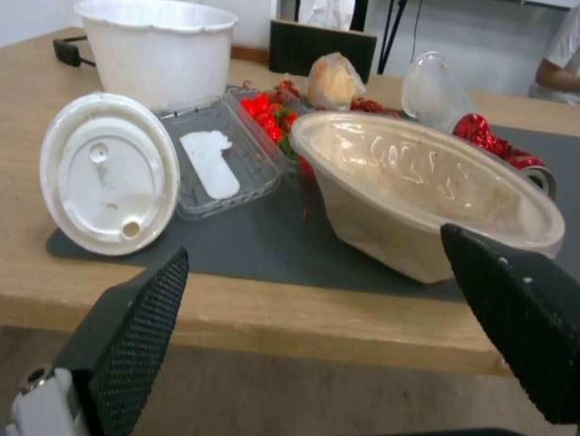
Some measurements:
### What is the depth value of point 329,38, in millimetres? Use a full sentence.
In camera coordinates, point 329,38 has a depth of 625 millimeters.

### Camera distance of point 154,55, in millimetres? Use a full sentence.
From the look of it, point 154,55 is 384 millimeters from the camera.

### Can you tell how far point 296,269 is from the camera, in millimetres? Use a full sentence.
The camera sees point 296,269 at a depth of 249 millimeters.

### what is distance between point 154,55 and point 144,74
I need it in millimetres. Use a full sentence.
Measured in 3D, the distance from point 154,55 to point 144,74 is 26 millimeters.

